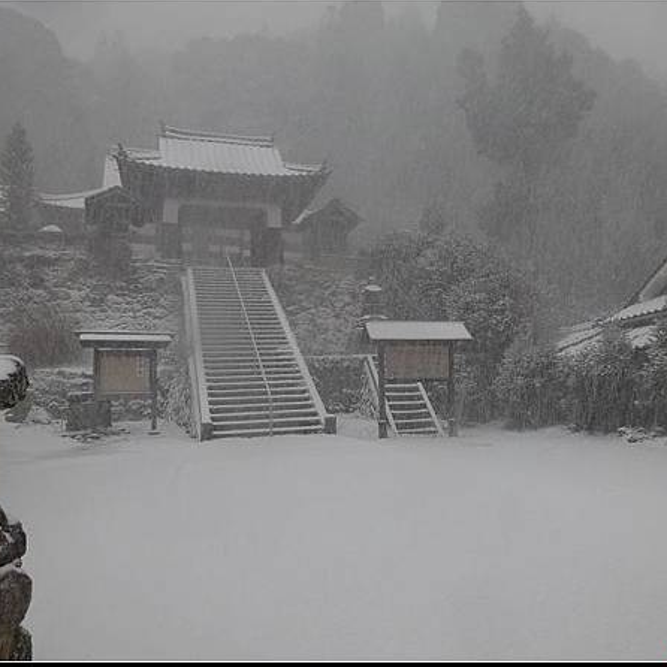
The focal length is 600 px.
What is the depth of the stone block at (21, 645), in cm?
207.5
